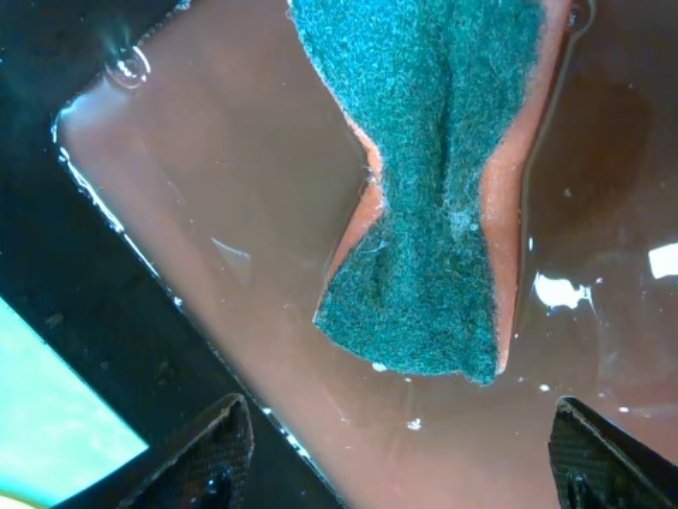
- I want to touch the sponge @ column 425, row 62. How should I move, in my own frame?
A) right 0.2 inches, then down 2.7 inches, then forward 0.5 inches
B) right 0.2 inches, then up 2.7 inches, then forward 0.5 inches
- B
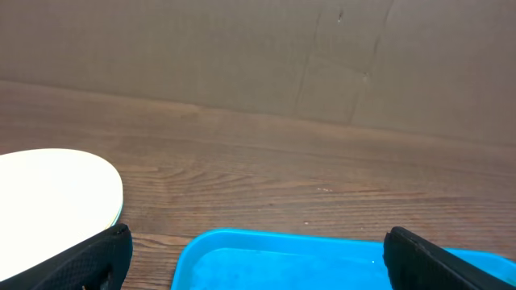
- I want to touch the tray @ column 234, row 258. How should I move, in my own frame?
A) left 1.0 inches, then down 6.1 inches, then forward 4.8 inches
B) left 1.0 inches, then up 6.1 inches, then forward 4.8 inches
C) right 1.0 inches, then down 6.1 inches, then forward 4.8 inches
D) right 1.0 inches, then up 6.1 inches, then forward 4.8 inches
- A
